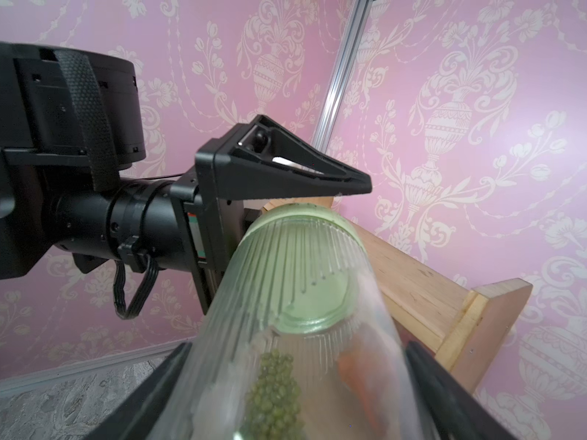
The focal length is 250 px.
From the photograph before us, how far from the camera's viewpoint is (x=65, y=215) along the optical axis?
0.16 meters

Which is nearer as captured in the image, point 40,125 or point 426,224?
point 40,125

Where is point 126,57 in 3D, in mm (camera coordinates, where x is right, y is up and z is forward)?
(-297, 270, 437)

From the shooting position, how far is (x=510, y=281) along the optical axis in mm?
268

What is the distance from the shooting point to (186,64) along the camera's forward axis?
1.609ft

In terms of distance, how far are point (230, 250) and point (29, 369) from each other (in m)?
0.71

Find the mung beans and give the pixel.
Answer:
(277, 388)

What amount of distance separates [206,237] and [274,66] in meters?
0.58

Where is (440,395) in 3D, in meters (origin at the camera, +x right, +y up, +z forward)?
(0.042, -0.047, 0.071)

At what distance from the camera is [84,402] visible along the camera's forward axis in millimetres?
477

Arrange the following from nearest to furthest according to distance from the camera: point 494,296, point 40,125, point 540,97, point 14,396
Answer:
point 40,125, point 494,296, point 540,97, point 14,396

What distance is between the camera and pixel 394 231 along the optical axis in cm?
55.8

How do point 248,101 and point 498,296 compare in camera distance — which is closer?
point 498,296

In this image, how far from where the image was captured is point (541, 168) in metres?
0.38

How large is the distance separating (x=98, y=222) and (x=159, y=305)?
58.6 cm

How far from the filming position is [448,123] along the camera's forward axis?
19.10 inches

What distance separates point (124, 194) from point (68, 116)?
0.05 m

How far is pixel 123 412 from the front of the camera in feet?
0.21
